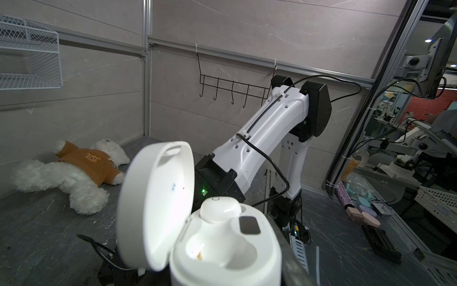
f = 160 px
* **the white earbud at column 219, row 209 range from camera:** 8.6 cm
